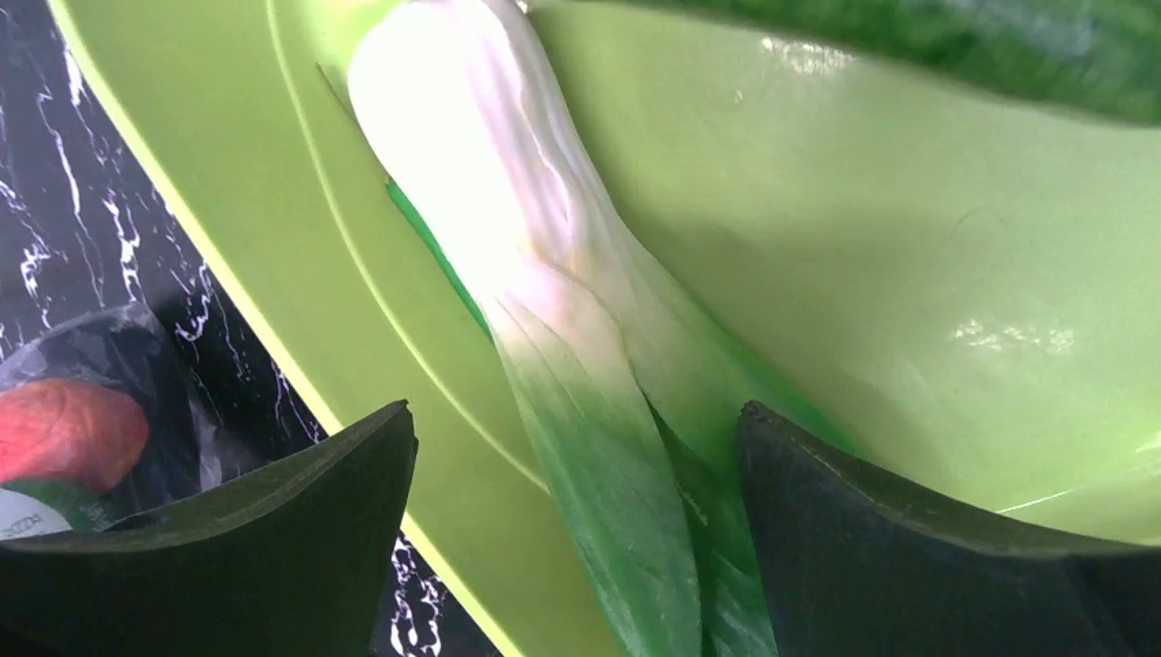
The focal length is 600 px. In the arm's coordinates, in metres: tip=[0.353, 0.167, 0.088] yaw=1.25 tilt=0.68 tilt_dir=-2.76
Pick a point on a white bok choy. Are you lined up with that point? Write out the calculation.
White bok choy: pixel (634, 379)
Going straight down, the gripper lands at: (582, 402)
Gap right in the picture ≈ 0.010 m
Gap up in the picture ≈ 0.004 m
Picture right, in the arm's axes = (cos(yaw), sin(yaw)) = (cos(1.25), sin(1.25)) = (0.315, 0.949)
Picture up, in the arm's axes = (-sin(yaw), cos(yaw)) = (-0.949, 0.315)
Move = gap right × picture right + gap up × picture up = 0.010 × (0.315, 0.949) + 0.004 × (-0.949, 0.315) = (-0.001, 0.011) m
New position = tip + move = (0.353, 0.167) + (-0.001, 0.011) = (0.352, 0.178) m
Distance to move = √((-0.001)² + 0.011²) = 0.011 m
Lined up (within 0.02 m)? 0.011 < 0.02, so yes
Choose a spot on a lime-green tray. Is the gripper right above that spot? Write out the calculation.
Lime-green tray: pixel (905, 225)
Going straight down, the gripper lands at: (582, 402)
Gap right in the picture ≈ 0.068 m
Gap up in the picture ≈ 0.040 m
Picture right, in the arm's axes = (cos(yaw), sin(yaw)) = (cos(1.25), sin(1.25)) = (0.315, 0.949)
Picture up, in the arm's axes = (-sin(yaw), cos(yaw)) = (-0.949, 0.315)
Move = gap right × picture right + gap up × picture up = 0.068 × (0.315, 0.949) + 0.040 × (-0.949, 0.315) = (-0.017, 0.077) m
New position = tip + move = (0.353, 0.167) + (-0.017, 0.077) = (0.336, 0.244) m
Distance to move = √((-0.017)² + 0.077²) = 0.079 m
Lined up (within 0.02 m)? 0.079 ≥ 0.02, so no
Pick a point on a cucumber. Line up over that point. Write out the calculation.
Cucumber: pixel (1061, 54)
Going straight down, the gripper lands at: (582, 402)
Gap right in the picture ≈ 0.092 m
Gap up in the picture ≈ 0.083 m
Picture right, in the arm's axes = (cos(yaw), sin(yaw)) = (cos(1.25), sin(1.25)) = (0.315, 0.949)
Picture up, in the arm's axes = (-sin(yaw), cos(yaw)) = (-0.949, 0.315)
Move = gap right × picture right + gap up × picture up = 0.092 × (0.315, 0.949) + 0.083 × (-0.949, 0.315) = (-0.050, 0.113) m
New position = tip + move = (0.353, 0.167) + (-0.050, 0.113) = (0.303, 0.280) m
Distance to move = √((-0.050)² + 0.113²) = 0.124 m
Lined up before the move (within 0.02 m)? 0.124 ≥ 0.02, so no
